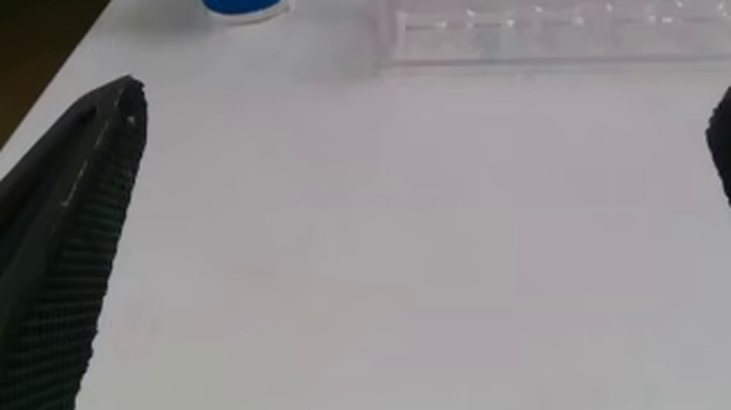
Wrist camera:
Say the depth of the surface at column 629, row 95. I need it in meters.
0.382 m
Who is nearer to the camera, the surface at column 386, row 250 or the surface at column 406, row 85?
The surface at column 386, row 250
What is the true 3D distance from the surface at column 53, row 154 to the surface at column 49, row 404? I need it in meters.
0.032 m
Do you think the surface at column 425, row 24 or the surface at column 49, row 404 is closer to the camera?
The surface at column 49, row 404
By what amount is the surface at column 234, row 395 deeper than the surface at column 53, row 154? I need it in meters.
0.189 m
